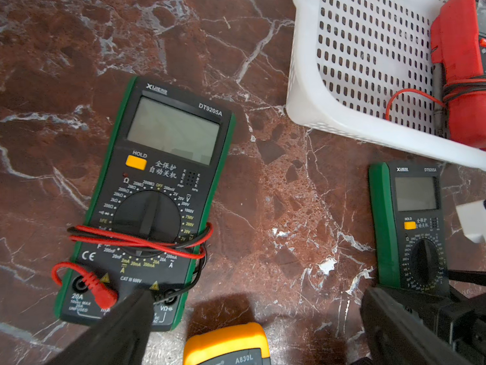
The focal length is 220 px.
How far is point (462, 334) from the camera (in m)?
0.165
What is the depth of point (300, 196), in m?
0.231
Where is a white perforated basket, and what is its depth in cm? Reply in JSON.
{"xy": [360, 42], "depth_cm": 25.9}
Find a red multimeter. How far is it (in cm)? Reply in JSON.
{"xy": [473, 29], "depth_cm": 24.3}
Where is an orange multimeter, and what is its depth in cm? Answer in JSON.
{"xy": [230, 349], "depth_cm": 17.0}
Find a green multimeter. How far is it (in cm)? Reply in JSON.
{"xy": [406, 201], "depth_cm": 23.8}
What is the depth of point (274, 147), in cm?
22.6
